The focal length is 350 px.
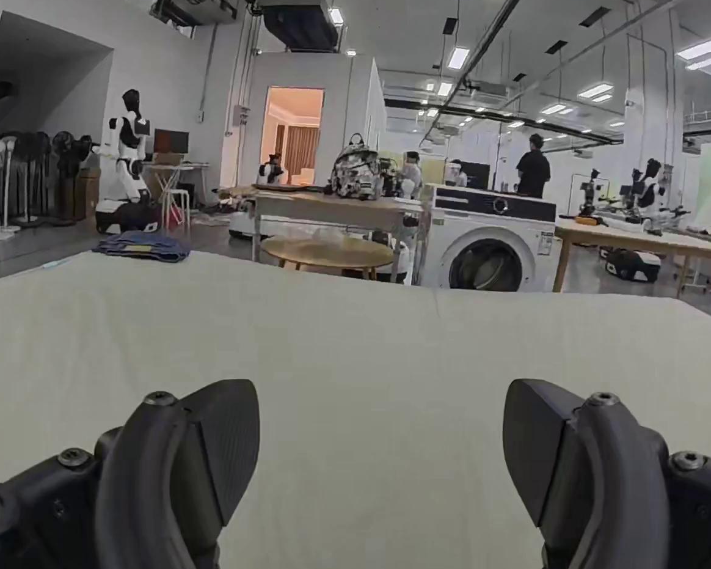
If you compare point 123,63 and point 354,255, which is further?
point 123,63

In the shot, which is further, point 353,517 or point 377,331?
point 377,331

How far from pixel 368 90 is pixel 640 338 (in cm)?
631.2

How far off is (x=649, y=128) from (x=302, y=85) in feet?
22.377

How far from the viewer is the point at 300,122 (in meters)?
6.265

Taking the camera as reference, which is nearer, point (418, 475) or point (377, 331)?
point (418, 475)

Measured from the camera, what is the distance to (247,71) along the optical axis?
5513 millimetres

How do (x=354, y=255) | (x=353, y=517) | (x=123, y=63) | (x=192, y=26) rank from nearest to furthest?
(x=353, y=517)
(x=354, y=255)
(x=123, y=63)
(x=192, y=26)

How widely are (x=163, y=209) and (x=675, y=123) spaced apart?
879.0cm

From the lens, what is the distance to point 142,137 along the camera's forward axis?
3.086 metres

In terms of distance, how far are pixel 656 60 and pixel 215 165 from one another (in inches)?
345.21

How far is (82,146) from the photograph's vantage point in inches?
123.57

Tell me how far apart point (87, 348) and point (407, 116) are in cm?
849.7

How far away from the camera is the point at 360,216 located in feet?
5.396

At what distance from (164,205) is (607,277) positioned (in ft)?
19.159

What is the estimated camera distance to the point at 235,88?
5.369 m

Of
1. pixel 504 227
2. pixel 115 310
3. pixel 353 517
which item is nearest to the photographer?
pixel 353 517

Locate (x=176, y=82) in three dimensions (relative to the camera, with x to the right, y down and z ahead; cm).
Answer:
(-316.0, -329.9, 475.4)

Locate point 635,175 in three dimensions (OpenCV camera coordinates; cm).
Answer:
(439.2, -153.7, 406.5)

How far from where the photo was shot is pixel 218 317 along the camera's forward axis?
64.8 centimetres

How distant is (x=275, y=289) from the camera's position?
849 mm

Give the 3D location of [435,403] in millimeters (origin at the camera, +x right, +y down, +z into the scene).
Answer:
(112, 175, 481)

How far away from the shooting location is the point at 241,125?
588.8 centimetres
